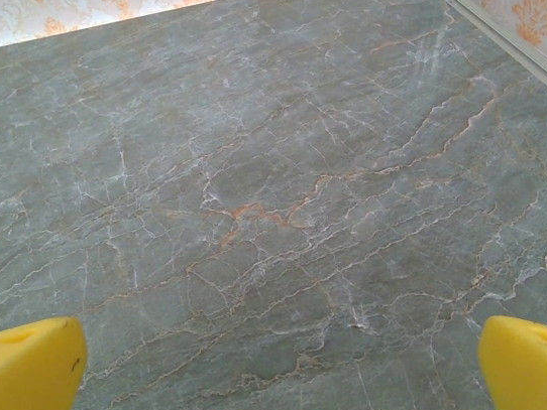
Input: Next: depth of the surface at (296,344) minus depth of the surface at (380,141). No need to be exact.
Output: -0.07 metres.
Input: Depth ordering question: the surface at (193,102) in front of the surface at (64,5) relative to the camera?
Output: Yes.
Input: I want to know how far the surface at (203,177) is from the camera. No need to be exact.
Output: 0.23 metres.
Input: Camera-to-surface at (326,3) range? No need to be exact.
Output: 0.34 metres.
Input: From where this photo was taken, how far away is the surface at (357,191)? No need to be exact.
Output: 0.21 metres.
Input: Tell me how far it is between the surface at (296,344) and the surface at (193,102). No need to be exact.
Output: 0.18 metres.
